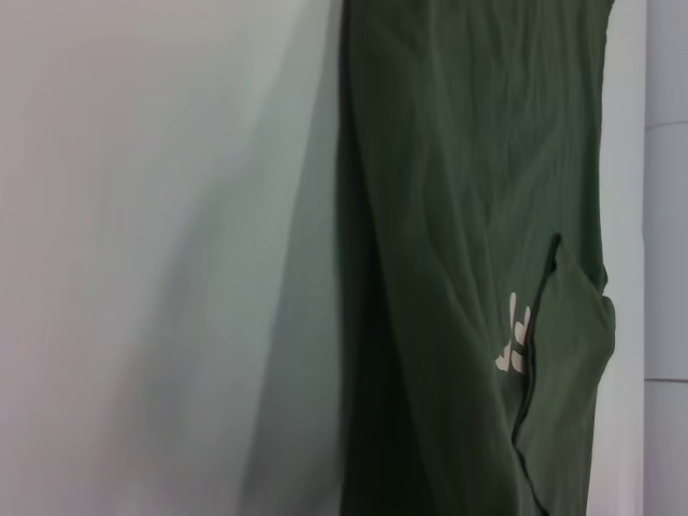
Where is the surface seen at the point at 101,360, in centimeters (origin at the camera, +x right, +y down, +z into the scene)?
(-5.2, 2.2, 14.6)

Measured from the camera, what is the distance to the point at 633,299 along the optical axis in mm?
819

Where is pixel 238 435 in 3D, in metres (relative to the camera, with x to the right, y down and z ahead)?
(-0.028, 0.049, 0.184)

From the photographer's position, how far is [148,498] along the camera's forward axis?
156 millimetres

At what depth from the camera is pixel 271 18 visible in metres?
0.205

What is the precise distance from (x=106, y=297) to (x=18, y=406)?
3.0cm

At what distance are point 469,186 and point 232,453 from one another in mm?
200

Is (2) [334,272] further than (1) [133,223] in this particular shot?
Yes

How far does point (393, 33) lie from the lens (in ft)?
0.785

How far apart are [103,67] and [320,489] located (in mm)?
146

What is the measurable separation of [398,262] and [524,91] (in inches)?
9.26

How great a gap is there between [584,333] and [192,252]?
1.293 ft

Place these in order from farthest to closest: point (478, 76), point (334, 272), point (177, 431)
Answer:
point (478, 76), point (334, 272), point (177, 431)

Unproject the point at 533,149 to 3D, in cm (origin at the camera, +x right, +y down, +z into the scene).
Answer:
(13.3, -7.6, 44.6)

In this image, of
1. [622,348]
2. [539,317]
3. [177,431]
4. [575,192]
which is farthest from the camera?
[622,348]

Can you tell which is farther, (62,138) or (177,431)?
(177,431)

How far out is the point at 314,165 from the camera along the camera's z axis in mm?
222

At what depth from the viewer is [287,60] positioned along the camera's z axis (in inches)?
8.33

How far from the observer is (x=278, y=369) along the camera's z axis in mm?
201

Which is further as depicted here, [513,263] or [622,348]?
[622,348]

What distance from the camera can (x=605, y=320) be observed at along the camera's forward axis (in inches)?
20.34

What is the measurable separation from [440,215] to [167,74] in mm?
145

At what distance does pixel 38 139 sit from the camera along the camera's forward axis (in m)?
0.135
